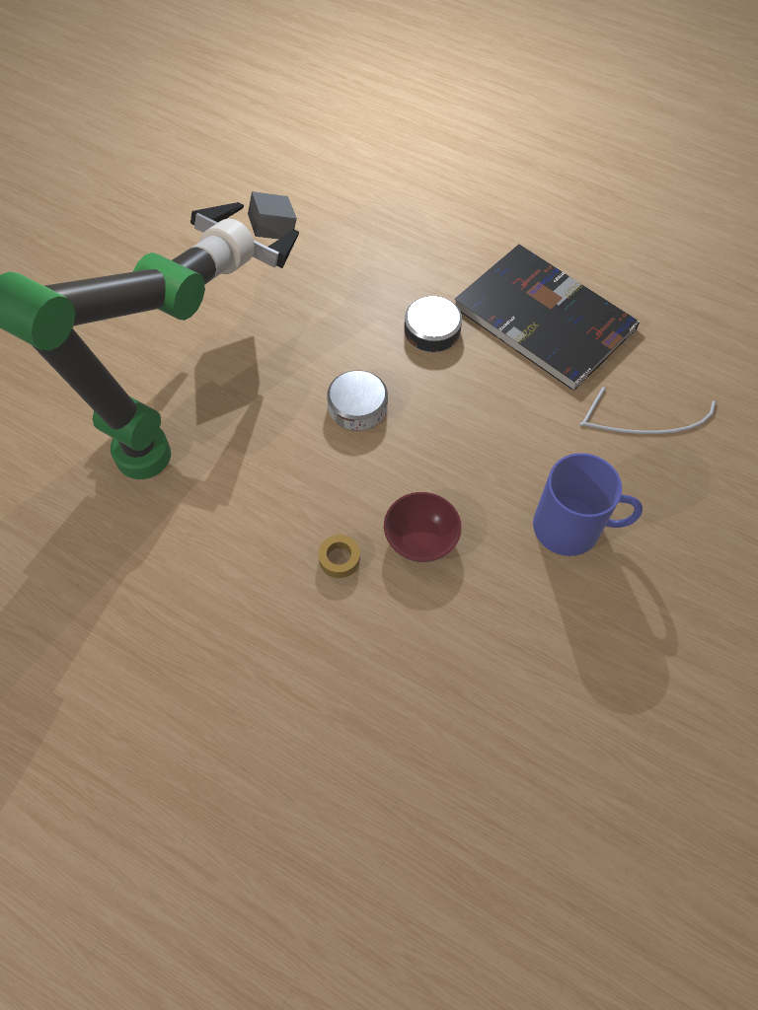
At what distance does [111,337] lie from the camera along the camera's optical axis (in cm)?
125.3

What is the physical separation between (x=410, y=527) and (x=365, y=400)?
0.193 metres

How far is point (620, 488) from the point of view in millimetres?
1006

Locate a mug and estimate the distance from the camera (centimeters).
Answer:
(581, 494), 110.6 centimeters

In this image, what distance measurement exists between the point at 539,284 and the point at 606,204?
0.237 metres

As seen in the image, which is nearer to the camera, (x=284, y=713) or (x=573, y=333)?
(x=284, y=713)

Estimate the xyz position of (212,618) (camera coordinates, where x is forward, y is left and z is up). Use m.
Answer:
(1.042, 0.208, -0.142)

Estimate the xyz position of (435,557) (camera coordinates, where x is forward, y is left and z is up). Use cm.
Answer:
(104.8, -7.1, -6.6)

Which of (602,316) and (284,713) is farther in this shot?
(602,316)

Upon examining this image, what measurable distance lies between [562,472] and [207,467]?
0.476m

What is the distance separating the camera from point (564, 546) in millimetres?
1066

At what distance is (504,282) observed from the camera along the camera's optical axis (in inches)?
50.57

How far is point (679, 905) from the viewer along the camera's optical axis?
0.891 metres

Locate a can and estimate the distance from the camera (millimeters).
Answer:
(432, 324), 1224 millimeters

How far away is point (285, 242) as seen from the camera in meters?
1.105

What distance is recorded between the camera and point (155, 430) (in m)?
1.086

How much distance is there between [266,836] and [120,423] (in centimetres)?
51.9

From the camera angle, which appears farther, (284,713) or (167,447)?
(167,447)

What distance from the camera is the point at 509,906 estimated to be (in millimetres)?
890
